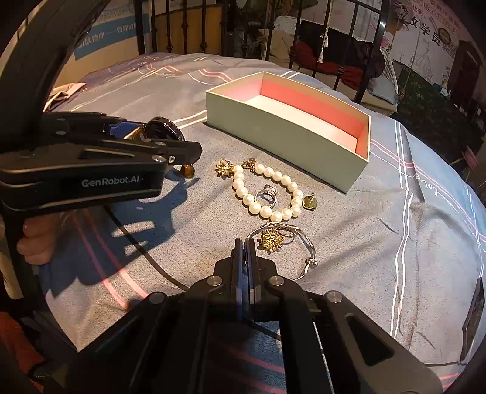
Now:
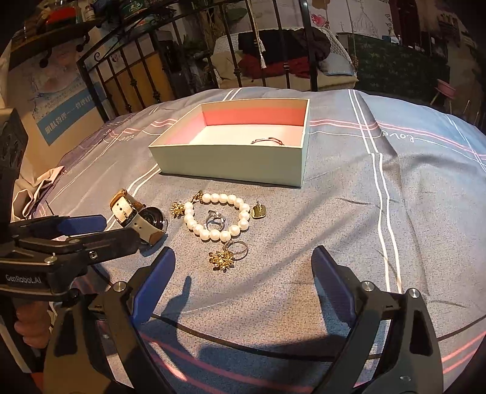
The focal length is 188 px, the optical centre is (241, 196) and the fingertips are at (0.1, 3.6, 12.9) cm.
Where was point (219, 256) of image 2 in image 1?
[268, 235]
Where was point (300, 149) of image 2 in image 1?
[365, 162]
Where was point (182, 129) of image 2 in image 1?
[240, 88]
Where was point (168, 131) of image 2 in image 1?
[228, 84]
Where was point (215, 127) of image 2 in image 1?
[270, 99]
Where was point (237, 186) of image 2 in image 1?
[289, 168]
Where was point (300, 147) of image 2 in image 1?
[366, 161]
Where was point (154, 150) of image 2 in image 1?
[210, 97]
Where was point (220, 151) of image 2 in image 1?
[284, 127]
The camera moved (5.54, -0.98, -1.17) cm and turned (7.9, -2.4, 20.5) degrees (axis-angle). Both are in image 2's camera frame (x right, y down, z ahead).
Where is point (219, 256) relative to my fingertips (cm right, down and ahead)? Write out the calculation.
Same point in image 1: (268, 235)
Lens distortion: small
Corrected for the turn = (268, 235) rotated by (-7.9, 2.4, -20.5) degrees = (294, 249)
Parallax in x = 294 - 219 = 75 px
Pixels from centre = 294 - 241 = 53 px
Depth = (focal length · move right - pixels from centre · move ahead) / parallax = (188 · 5.54 - 53 · (-1.17)) / 75 = (1041.52 - (-62.01)) / 75 = 1103.53 / 75 = 14.7 cm
Right of the camera ≈ -1.8 cm
Down from the camera ≈ 4.9 cm
Offset = (right, down, depth) - fingertips = (-1.8, 4.9, 14.7) - (0.1, 3.6, 12.9) = (-1.9, 1.3, 1.8) cm
Between the fingers? maybe
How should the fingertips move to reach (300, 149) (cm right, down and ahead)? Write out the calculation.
Same point in image 1: (365, 162)
Lens distortion: too large to triangulate
Depth by eye ≈ 15.7 cm
Right of the camera ≈ 5.2 cm
Down from the camera ≈ -4.1 cm
Offset = (right, down, depth) - fingertips = (5.2, -4.1, 15.7) - (0.1, 3.6, 12.9) = (5.1, -7.7, 2.8) cm
Between the fingers? no
